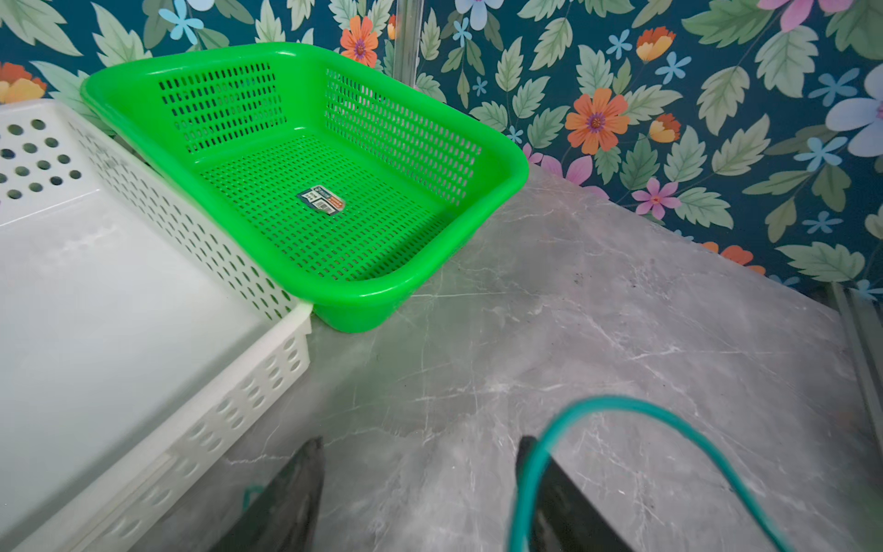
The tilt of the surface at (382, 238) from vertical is 88°.
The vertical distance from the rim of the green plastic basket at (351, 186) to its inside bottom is 9.9 cm.
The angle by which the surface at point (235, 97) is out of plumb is 4°.
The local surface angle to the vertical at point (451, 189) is 7°.
